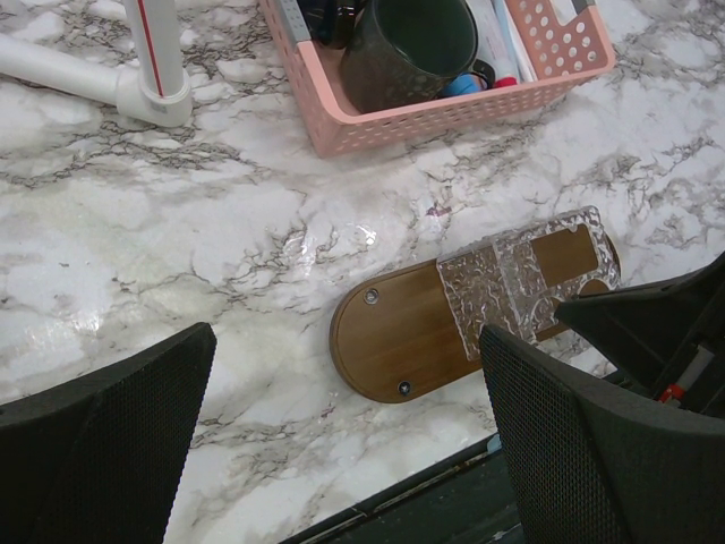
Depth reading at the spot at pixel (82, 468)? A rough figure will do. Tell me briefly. 82 millimetres from the camera.
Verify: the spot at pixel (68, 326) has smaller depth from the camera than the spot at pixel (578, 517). no
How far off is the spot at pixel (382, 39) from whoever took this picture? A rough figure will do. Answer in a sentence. It's roughly 314 millimetres from the lens.
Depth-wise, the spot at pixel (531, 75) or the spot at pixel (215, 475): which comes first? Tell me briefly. The spot at pixel (215, 475), by the look of it.
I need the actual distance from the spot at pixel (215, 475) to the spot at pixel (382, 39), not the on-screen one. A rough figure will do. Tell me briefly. About 335 millimetres apart.
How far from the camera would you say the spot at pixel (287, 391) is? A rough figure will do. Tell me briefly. Approximately 344 millimetres.
